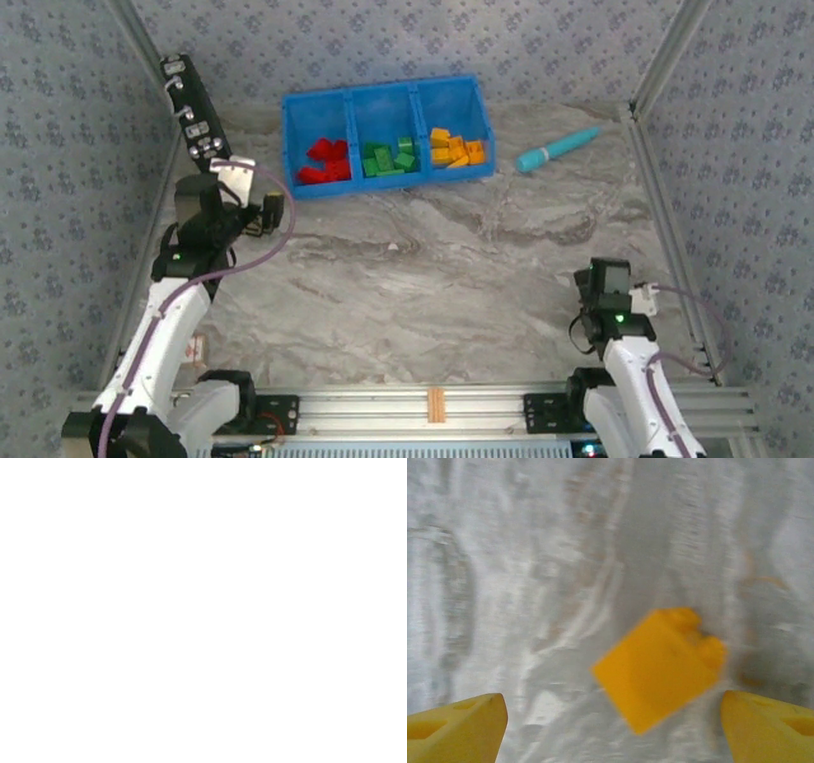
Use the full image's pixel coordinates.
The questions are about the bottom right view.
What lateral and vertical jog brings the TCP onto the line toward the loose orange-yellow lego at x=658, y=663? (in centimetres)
right: 1.6, up: 1.6

